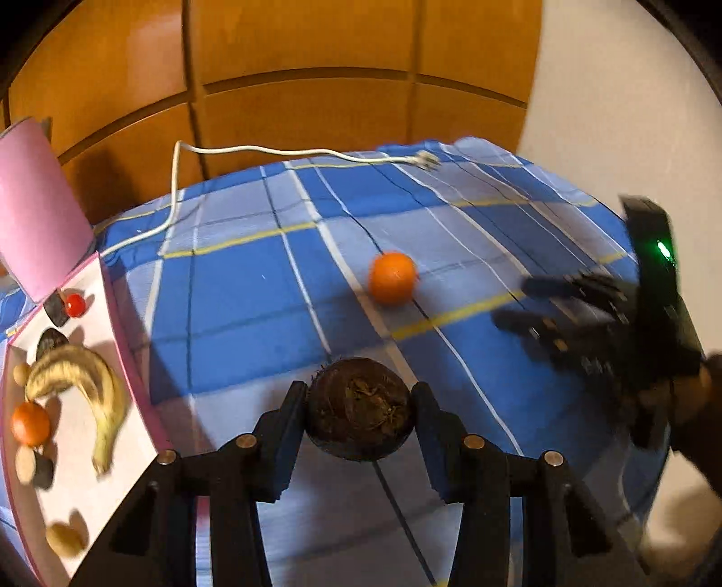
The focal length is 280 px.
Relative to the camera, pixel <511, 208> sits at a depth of 34.0 centimeters.
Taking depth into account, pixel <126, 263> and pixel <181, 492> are 28.5 centimeters apart.
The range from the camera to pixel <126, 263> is 22.0 centimeters.
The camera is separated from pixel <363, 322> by 19.5 centimeters.
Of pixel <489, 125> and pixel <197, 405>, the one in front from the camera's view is pixel <197, 405>.
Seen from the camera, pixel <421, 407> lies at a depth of 9.7 centimeters.
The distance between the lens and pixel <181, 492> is 5.3 centimeters.
